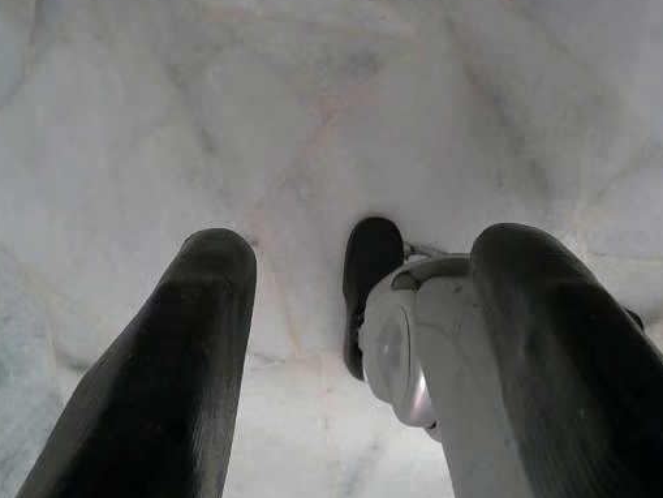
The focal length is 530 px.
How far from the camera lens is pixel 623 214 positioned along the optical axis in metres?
0.649

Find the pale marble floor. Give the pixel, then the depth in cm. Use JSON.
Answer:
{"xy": [171, 114], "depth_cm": 62.6}

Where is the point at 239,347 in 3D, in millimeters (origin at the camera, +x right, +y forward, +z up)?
(-14, 82, -15)

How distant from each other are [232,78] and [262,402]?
38.9 cm

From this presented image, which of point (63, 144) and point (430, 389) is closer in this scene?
point (430, 389)

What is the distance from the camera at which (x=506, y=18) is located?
62.6 centimetres

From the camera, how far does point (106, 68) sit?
0.621m

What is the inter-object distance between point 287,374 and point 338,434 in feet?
0.317

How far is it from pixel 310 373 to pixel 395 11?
444mm

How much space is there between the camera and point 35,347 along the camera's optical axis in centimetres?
64.7

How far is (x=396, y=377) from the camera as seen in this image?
0.319m

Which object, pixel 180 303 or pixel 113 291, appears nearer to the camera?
pixel 180 303

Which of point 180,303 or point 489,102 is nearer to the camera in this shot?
point 180,303

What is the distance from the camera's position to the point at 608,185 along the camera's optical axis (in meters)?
0.646

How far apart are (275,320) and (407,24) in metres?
0.386

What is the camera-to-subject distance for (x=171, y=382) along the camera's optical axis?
0.200ft

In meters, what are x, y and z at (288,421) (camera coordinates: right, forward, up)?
(-0.053, 0.656, -0.210)

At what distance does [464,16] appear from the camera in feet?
2.048
